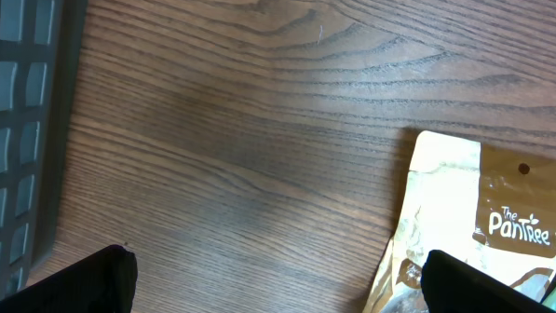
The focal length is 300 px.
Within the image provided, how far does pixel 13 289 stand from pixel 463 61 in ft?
1.170

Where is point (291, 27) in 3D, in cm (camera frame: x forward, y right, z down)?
(21.0, 0.9, -9.0)

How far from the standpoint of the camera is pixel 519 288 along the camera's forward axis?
0.664ft

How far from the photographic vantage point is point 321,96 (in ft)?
0.721

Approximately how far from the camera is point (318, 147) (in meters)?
0.229

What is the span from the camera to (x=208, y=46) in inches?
8.50

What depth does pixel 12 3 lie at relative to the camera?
14.4 cm

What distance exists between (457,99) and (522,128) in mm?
53

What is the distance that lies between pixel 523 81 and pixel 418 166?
3.87 inches

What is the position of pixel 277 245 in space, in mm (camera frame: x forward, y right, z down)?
(249, -1, 73)

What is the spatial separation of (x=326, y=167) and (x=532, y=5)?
173 millimetres

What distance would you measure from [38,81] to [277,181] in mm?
166

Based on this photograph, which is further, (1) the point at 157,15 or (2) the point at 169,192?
(2) the point at 169,192

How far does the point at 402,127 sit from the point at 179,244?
202 mm

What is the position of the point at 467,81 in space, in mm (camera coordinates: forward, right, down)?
(212, 133, -53)

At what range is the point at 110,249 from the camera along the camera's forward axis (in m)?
0.088

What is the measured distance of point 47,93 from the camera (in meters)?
0.186

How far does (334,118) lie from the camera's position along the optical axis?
0.223 metres

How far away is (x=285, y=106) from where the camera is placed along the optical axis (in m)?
0.223

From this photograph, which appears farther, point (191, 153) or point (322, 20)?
point (191, 153)

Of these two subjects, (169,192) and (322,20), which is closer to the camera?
(322,20)
